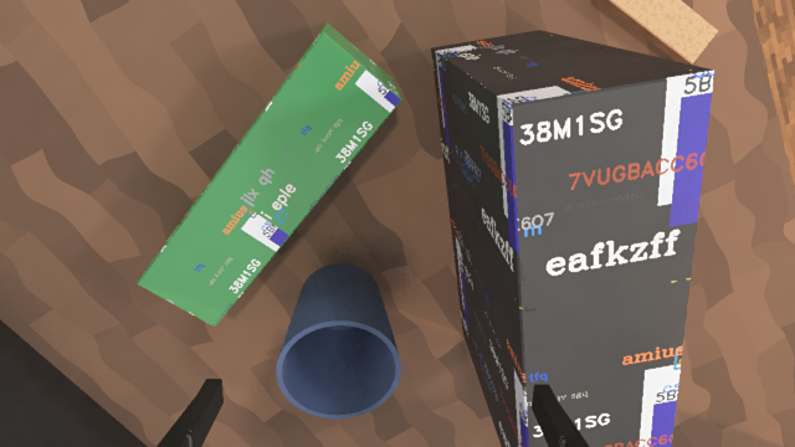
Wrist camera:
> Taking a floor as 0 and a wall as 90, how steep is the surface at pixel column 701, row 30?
About 0 deg.
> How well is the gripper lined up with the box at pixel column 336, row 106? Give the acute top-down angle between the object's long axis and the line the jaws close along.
About 52 deg.
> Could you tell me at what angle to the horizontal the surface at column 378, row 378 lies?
About 85 deg.
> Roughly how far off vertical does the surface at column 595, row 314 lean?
About 90 deg.
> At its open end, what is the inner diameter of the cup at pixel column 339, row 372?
About 7.1 cm.
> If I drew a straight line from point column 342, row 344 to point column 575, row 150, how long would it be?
About 26.6 cm.
